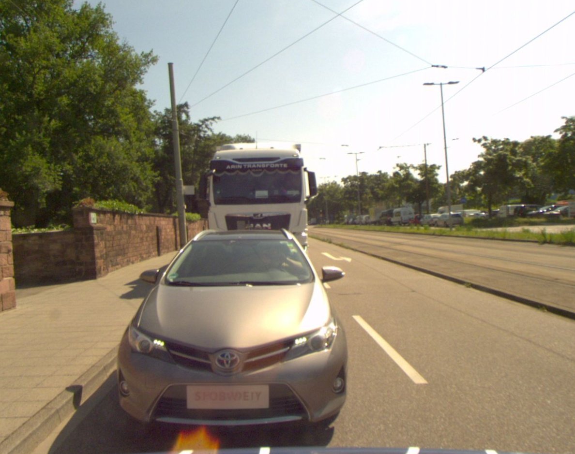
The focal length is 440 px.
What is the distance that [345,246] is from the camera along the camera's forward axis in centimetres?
2480

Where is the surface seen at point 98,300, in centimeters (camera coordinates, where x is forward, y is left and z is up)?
(961, 425, -163)

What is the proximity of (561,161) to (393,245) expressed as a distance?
27194 mm

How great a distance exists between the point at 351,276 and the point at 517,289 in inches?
184

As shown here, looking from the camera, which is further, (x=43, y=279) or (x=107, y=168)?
(x=107, y=168)

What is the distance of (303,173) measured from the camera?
35.8 ft

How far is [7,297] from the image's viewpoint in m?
7.64

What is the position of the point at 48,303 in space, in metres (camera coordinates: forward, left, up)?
(9.37, 5.27, -1.68)

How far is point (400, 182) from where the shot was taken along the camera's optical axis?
6787 cm

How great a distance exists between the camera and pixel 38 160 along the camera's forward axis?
905 inches

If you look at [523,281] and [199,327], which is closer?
[199,327]

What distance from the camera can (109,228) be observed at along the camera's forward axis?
1380cm

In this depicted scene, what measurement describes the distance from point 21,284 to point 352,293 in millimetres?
9515

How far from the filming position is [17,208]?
136 ft

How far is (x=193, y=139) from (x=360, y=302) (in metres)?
32.2

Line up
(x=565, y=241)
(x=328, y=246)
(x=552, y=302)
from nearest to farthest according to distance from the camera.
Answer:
(x=552, y=302) → (x=565, y=241) → (x=328, y=246)

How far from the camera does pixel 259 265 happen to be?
4870mm

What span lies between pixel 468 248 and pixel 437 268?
22.8 ft

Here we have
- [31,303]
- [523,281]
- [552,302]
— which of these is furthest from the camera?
[523,281]

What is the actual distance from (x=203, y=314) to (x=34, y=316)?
613 cm

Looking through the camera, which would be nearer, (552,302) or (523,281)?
(552,302)

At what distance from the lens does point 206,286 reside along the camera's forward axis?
5.11 metres

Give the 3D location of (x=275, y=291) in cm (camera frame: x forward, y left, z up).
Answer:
(418, 13, -62)
